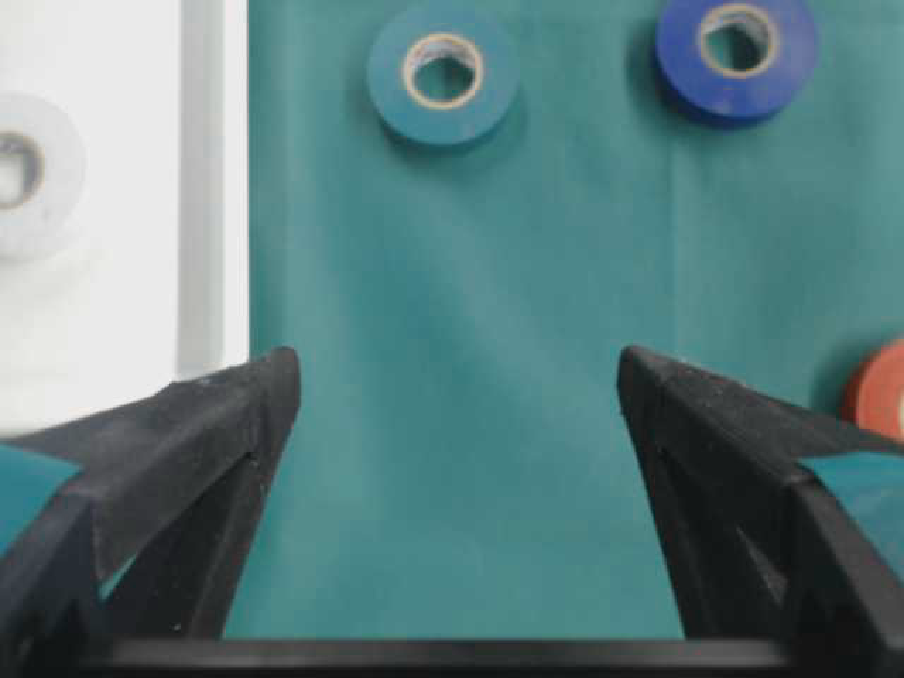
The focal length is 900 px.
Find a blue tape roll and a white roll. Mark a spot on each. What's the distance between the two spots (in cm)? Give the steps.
Blue tape roll: at (431, 31), depth ~ 43.1 cm
White roll: at (43, 149), depth ~ 41.4 cm
Gap in the image plane ~ 18.9 cm
Depth gap = 43.1 - 41.4 = 1.7 cm
Straight-line distance = sqrt(gap in the image plane**2 + depth gap**2) = sqrt(18.9**2 + 1.7**2) = 19.0 cm
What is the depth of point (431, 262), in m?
0.427
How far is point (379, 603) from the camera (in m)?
0.405
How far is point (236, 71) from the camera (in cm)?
40.4
